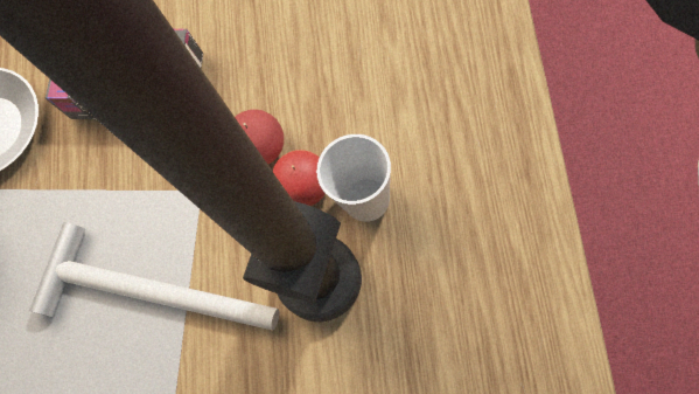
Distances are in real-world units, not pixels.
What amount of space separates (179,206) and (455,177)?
0.343m

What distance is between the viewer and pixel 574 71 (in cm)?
157.2

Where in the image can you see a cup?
(356, 175)

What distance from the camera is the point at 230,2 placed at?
973 millimetres

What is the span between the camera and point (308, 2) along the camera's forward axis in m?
0.954

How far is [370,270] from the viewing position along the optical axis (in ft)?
2.703

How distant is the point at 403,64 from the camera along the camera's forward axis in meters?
0.903

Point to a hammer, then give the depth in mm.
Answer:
(135, 287), 835 mm

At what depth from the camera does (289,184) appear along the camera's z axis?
81.0 cm

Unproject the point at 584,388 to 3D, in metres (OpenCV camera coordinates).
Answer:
(0.255, 0.208, 0.744)

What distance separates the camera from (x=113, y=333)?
2.782 ft

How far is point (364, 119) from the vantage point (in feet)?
2.909

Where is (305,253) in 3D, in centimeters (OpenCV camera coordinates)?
(-3.9, 5.1, 63.7)
